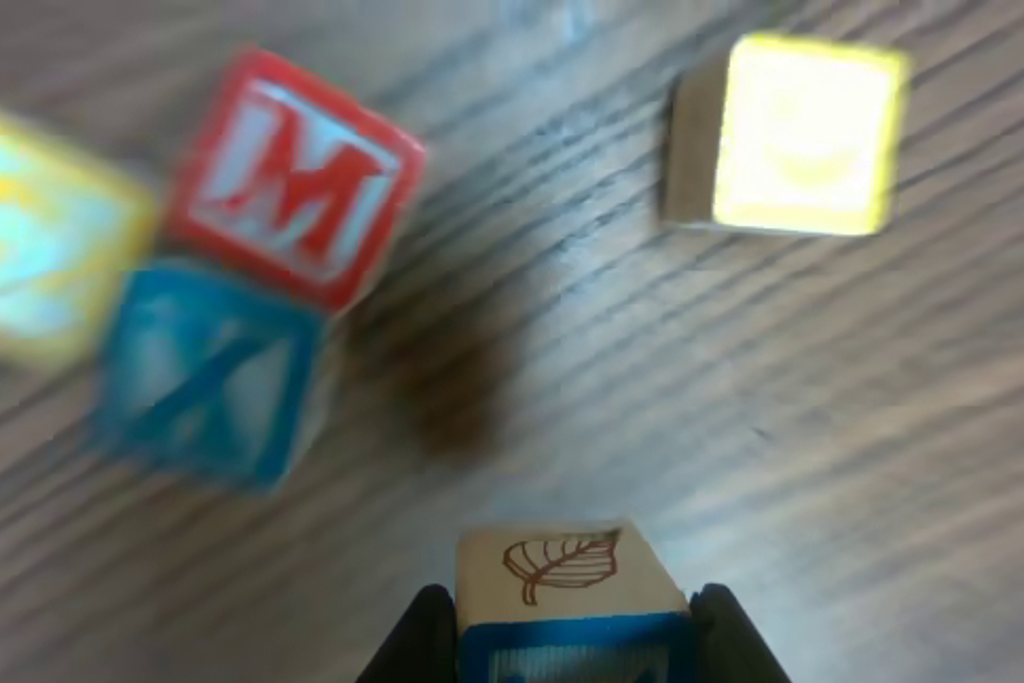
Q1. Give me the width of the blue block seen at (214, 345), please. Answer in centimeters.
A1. 3.2 cm.

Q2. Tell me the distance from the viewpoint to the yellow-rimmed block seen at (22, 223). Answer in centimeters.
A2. 10.1 cm.

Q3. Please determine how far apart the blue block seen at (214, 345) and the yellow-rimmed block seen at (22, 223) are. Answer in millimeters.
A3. 32 mm.

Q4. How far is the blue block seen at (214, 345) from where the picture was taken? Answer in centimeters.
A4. 10.8 cm.

